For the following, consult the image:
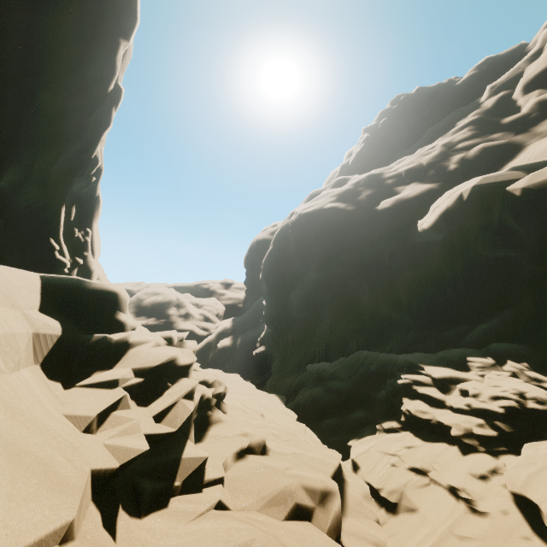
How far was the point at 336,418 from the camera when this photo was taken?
63.7ft

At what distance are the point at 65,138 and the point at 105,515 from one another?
644 inches

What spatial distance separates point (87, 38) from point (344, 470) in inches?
723

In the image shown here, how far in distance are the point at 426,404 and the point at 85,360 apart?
611 inches

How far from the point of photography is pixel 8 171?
40.1 ft

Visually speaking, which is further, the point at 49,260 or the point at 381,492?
the point at 49,260

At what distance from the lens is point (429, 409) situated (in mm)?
13625

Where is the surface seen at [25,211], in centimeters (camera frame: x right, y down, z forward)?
(-1329, -332, 1464)

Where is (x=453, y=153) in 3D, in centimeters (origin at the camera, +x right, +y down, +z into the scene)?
(2208, -1474, 3356)

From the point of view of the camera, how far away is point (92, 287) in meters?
5.39

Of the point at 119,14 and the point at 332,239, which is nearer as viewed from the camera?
the point at 119,14

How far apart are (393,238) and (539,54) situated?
30122 millimetres

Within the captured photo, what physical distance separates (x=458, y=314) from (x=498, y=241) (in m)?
6.41

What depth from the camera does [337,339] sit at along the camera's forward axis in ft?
107

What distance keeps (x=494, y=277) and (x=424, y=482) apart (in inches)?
586

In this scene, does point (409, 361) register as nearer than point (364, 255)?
Yes

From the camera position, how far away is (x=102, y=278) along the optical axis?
25125 mm

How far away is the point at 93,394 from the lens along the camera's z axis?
407 centimetres

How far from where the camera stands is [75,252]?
19.4 meters

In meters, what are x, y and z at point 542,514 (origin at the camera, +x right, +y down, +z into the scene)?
(7.62, 6.84, 7.75)

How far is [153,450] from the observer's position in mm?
4492

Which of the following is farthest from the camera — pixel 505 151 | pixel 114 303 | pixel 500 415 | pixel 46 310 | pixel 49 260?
pixel 505 151

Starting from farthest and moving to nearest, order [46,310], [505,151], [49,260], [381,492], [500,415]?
[505,151]
[49,260]
[500,415]
[381,492]
[46,310]
